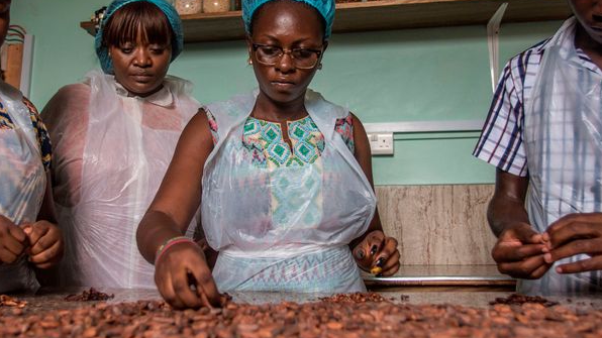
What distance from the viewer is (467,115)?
9.23ft

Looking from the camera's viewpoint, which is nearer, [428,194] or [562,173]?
[562,173]

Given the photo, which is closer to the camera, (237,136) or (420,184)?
(237,136)

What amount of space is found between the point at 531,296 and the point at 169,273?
74cm

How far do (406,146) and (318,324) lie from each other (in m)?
1.95

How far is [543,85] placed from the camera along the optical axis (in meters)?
1.42

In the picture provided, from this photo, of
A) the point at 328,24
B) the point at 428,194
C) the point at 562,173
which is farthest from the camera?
the point at 428,194

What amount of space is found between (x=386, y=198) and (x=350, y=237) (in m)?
1.24

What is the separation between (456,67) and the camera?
2.85 metres

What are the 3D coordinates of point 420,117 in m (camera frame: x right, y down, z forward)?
(0.56, -0.24, 2.85)

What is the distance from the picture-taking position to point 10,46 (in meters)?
3.25

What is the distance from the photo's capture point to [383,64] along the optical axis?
2.90m

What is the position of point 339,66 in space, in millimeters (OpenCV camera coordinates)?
(187, -493, 2932)

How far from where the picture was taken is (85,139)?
6.30 feet

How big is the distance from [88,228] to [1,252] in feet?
2.39

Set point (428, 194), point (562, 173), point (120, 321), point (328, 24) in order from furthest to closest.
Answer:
1. point (428, 194)
2. point (328, 24)
3. point (562, 173)
4. point (120, 321)

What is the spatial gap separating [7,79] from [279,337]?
2.88 metres

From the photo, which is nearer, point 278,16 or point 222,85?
point 278,16

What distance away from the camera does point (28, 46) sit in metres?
3.25

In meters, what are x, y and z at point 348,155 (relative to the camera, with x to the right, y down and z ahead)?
(0.13, -0.03, 1.60)

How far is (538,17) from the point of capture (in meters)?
2.75

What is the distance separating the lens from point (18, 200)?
4.58 ft

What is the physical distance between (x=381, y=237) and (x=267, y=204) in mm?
296
